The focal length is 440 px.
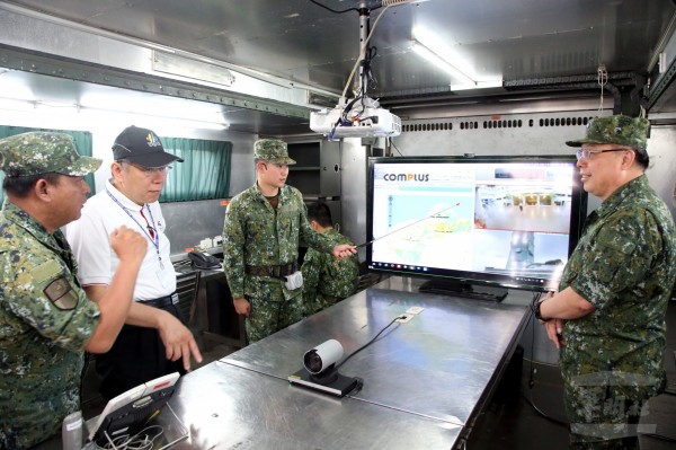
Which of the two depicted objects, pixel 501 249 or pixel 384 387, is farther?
pixel 501 249

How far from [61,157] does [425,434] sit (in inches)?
52.5

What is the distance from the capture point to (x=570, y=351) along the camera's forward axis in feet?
5.82

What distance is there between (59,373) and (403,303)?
63.9 inches

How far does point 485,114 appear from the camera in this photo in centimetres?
338

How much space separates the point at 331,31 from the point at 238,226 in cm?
122

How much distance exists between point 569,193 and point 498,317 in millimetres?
773

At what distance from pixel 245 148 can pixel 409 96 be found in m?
1.78

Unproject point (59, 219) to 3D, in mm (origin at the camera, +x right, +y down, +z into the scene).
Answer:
(-886, -18, 1396)

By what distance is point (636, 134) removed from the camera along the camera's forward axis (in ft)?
5.67

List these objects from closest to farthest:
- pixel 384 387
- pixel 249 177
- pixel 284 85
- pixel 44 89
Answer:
pixel 384 387
pixel 44 89
pixel 284 85
pixel 249 177

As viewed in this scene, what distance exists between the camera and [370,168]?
2797 millimetres

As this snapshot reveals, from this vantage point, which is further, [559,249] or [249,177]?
[249,177]

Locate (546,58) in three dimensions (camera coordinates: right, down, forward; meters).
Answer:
(1.21, -0.97, 2.55)

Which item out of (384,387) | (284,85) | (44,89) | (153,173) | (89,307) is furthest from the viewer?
(284,85)

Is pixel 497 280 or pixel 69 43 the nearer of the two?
pixel 69 43

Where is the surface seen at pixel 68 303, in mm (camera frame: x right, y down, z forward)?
(-721, 211, 1175)

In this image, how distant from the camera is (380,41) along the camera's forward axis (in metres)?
2.24

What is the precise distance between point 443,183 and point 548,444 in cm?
160

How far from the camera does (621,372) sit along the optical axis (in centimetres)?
165

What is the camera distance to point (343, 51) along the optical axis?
2436 mm

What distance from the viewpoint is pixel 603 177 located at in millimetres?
1804

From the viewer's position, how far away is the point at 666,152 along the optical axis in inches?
113
